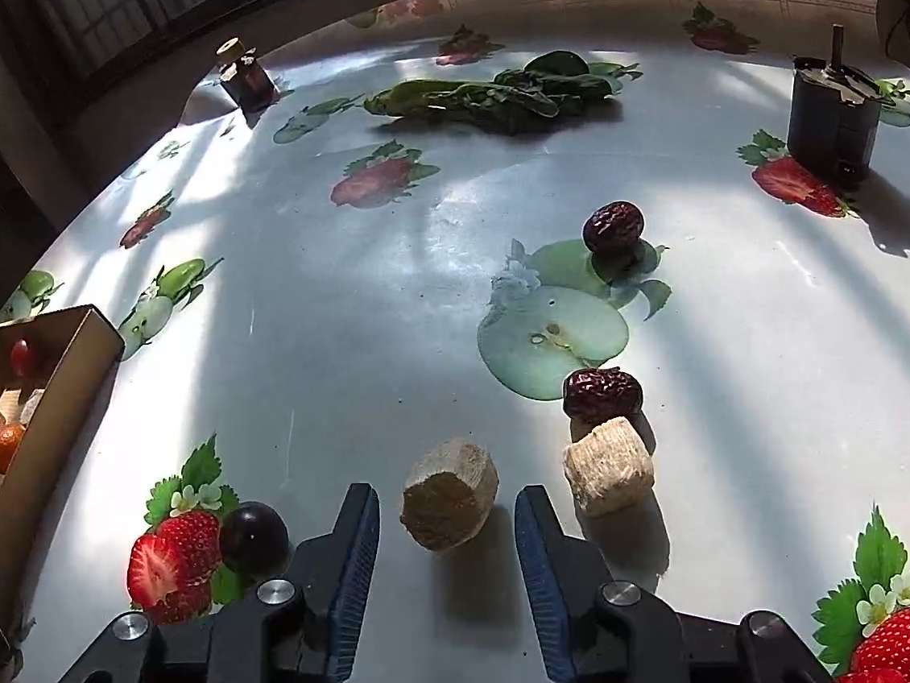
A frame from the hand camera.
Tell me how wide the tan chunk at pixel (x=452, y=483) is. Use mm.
22 mm.
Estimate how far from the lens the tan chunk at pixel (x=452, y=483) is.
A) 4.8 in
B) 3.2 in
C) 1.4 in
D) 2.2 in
A
